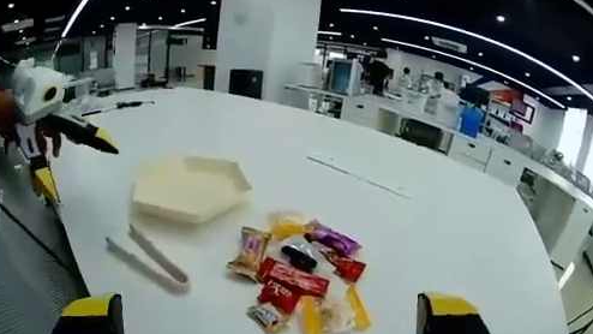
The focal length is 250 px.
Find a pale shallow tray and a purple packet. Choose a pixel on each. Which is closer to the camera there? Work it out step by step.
Pale shallow tray: at (181, 188), depth ≈ 45.7 cm
Purple packet: at (319, 233), depth ≈ 35.9 cm
Comparison: 35.9 < 45.7
Closer: purple packet
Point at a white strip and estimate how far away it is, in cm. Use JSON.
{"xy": [360, 11], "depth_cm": 414.3}
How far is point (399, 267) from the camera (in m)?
0.323
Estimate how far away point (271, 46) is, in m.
2.800
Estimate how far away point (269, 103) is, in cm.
140.0
